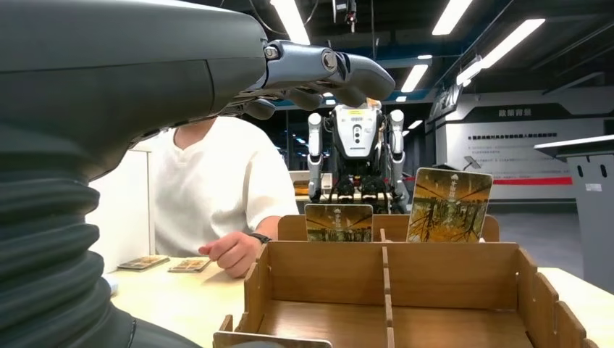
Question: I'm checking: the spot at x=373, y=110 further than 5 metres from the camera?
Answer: no

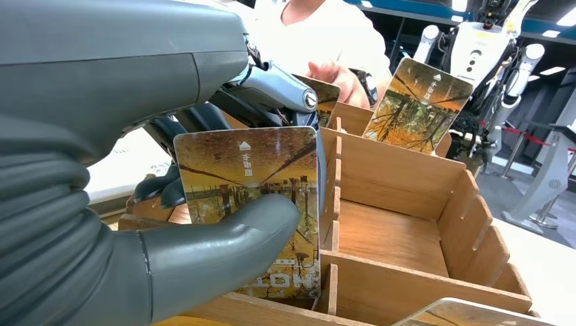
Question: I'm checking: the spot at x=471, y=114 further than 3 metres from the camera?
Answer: no

